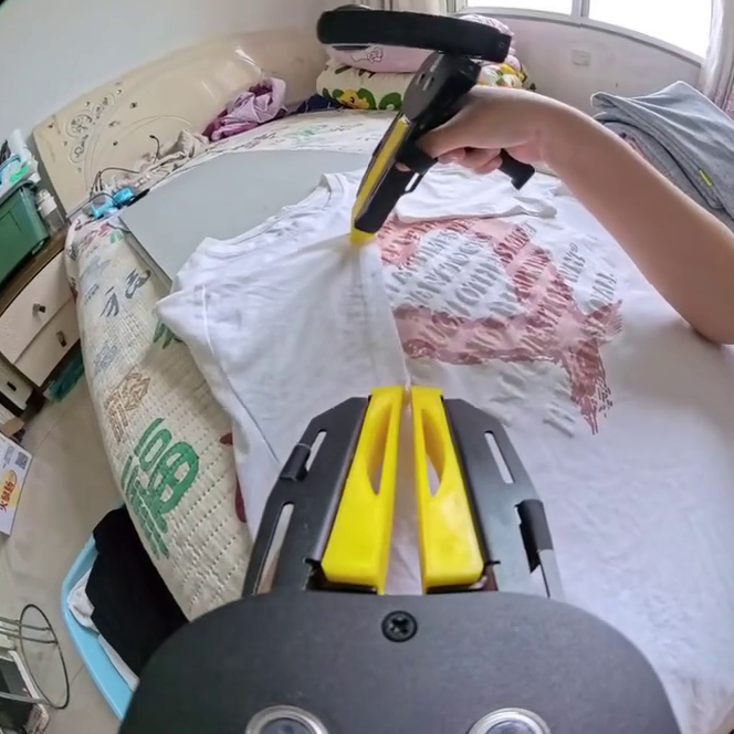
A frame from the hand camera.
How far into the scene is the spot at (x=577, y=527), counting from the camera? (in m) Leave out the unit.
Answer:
0.139
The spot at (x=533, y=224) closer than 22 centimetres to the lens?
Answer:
nope
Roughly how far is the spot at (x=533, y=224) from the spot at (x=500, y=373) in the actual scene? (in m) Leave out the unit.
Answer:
0.256
